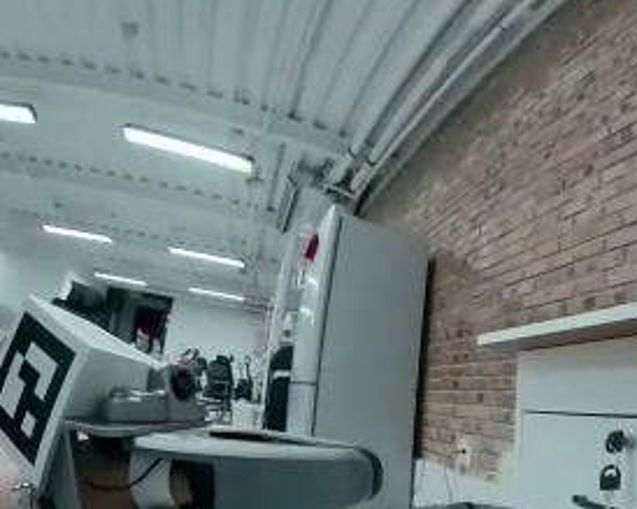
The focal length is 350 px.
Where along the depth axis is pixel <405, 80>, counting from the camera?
2.14 meters
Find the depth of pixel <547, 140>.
1.18 meters
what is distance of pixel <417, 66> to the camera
2.04 meters
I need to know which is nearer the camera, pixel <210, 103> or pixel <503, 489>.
pixel <503, 489>
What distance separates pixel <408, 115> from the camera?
2.36 meters
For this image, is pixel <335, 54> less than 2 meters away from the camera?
no
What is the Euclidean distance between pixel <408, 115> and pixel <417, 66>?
0.37 meters
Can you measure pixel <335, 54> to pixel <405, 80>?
0.67 meters
